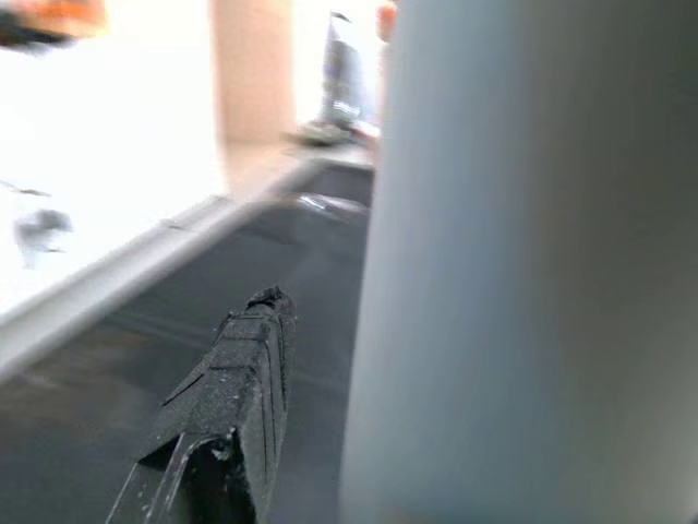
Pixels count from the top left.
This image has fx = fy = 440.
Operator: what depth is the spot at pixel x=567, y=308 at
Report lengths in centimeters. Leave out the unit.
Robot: 4.8
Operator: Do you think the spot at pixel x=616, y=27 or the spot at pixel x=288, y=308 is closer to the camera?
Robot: spot at pixel x=616, y=27
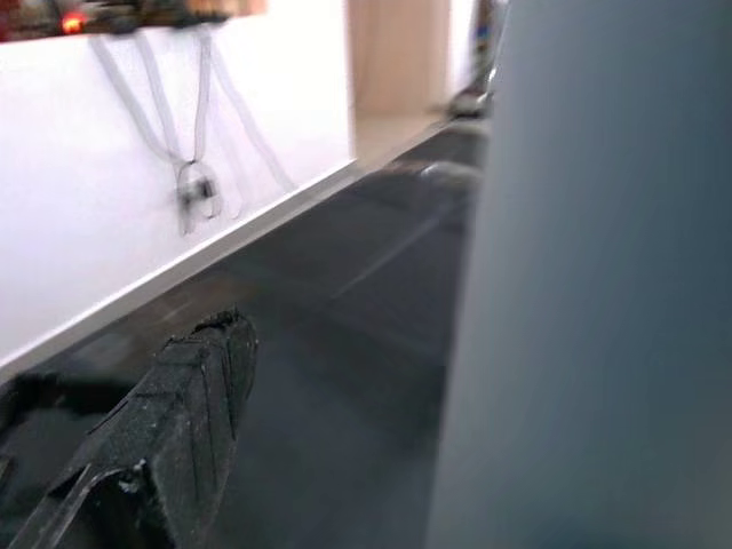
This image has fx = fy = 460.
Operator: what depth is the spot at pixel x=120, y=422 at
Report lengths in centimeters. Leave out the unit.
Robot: 6.6
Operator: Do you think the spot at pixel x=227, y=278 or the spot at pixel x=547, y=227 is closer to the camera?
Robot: spot at pixel x=547, y=227
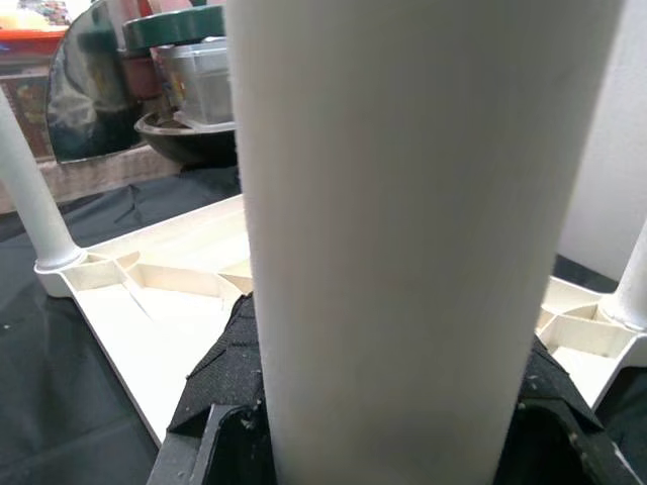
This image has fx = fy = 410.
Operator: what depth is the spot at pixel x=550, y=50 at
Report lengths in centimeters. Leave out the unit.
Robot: 3.9
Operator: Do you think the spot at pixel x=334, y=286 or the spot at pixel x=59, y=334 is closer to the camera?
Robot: spot at pixel x=334, y=286
